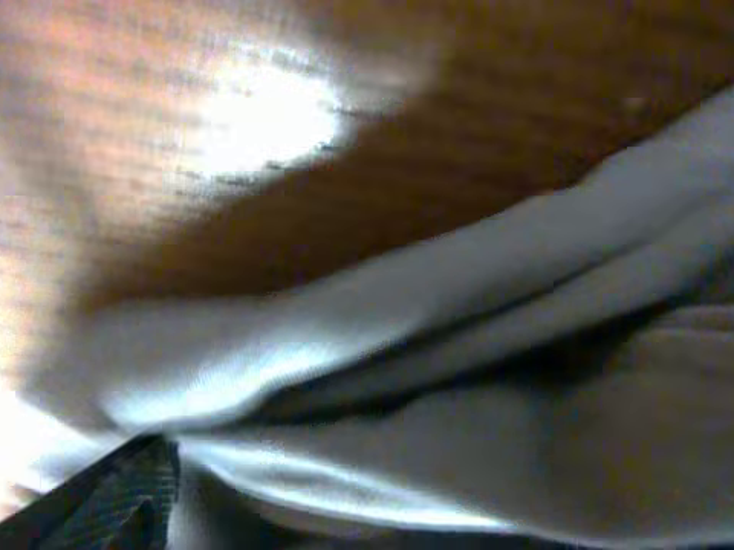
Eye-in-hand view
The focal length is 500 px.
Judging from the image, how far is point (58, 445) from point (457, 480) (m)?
0.088 m
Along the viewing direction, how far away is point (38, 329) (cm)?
8.3 cm
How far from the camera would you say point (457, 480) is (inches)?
3.1 in
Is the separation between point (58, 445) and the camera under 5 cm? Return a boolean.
false
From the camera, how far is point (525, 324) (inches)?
3.0 in
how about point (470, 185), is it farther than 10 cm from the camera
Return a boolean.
false
